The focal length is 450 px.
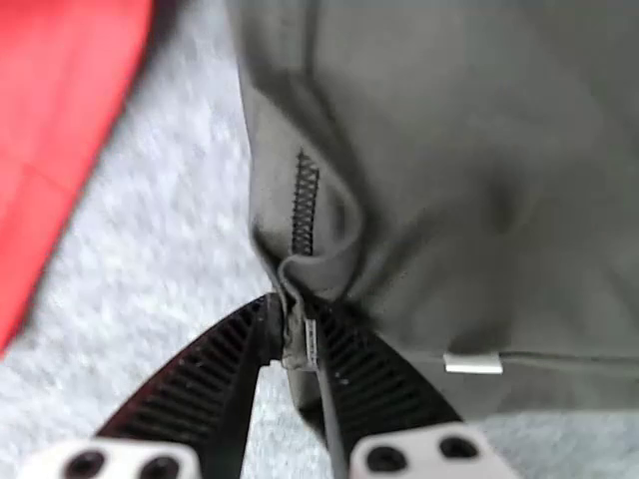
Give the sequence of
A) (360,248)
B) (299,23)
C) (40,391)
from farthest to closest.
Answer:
(40,391) > (360,248) > (299,23)

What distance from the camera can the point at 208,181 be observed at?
134 mm

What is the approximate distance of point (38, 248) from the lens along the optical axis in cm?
13.7

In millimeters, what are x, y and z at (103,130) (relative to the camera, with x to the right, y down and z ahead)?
(-54, -27, 121)

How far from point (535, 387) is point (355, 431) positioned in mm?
108

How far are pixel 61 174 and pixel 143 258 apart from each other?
0.035 metres

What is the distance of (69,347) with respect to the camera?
159 mm

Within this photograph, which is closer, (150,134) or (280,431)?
(150,134)

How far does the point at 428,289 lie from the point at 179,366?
0.082m

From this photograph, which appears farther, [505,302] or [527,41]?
[505,302]

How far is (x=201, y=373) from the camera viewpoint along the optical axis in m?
0.094

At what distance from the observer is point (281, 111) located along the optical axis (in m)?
0.118

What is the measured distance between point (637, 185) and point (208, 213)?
123 mm

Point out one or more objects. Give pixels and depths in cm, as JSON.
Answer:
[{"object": "red shirt", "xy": [61, 120], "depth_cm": 11.8}]

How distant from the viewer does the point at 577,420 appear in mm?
171

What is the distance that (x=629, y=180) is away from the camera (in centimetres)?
12.7

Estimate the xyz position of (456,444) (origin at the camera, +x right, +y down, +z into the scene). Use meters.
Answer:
(0.024, 0.035, 0.075)

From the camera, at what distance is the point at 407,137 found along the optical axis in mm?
126
